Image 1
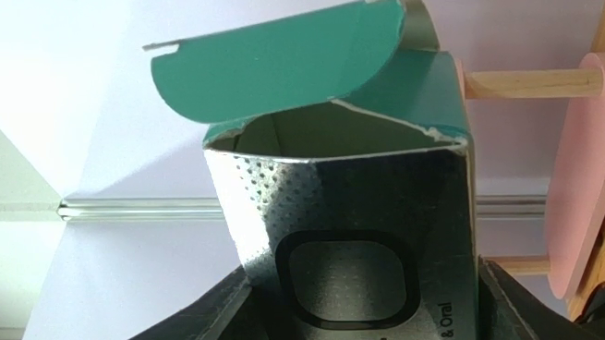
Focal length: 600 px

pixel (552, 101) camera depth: 85.1 centimetres
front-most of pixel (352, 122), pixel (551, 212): pixel (352, 122)
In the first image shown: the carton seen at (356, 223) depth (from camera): 10.2 centimetres
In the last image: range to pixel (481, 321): 11.2 centimetres
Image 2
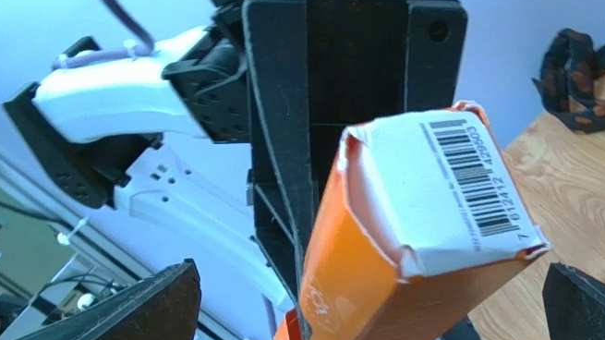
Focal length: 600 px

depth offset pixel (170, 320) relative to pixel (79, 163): -39.2 centimetres
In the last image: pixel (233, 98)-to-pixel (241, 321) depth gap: 54.4 centimetres
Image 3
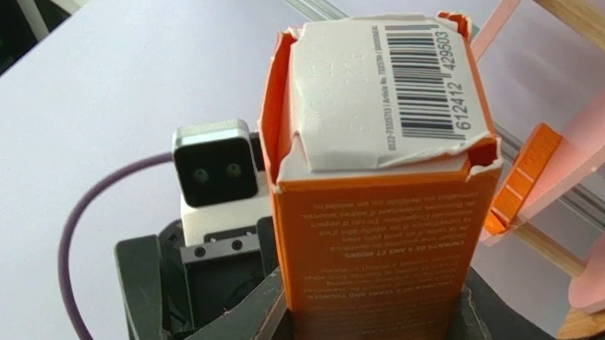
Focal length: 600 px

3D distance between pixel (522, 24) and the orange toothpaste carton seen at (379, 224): 81.3 centimetres
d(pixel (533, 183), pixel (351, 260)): 69.2 centimetres
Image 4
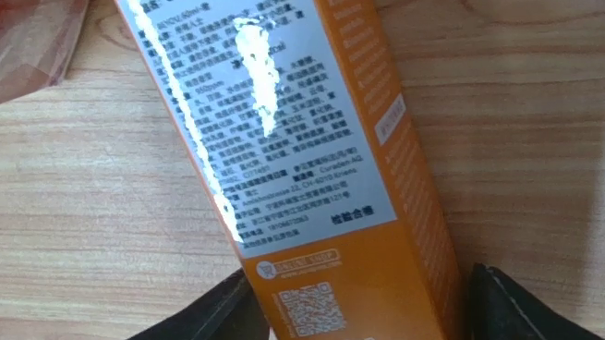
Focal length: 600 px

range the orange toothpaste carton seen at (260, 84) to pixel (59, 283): 11.5 centimetres
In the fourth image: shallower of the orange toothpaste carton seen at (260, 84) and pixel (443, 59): the orange toothpaste carton seen at (260, 84)
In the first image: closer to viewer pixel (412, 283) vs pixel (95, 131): pixel (412, 283)
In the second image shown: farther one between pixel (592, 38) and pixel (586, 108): pixel (592, 38)
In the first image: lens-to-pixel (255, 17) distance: 80.3 centimetres
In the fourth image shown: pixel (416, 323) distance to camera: 11.4 centimetres
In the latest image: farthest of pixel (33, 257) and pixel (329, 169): pixel (33, 257)
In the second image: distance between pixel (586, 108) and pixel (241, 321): 56.0 centimetres
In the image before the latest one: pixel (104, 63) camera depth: 101.4 centimetres
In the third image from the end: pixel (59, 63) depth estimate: 51.9 centimetres
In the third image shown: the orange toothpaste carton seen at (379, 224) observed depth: 9.4 centimetres
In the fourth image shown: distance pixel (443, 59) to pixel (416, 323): 5.8 centimetres
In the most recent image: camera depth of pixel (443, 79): 13.2 centimetres
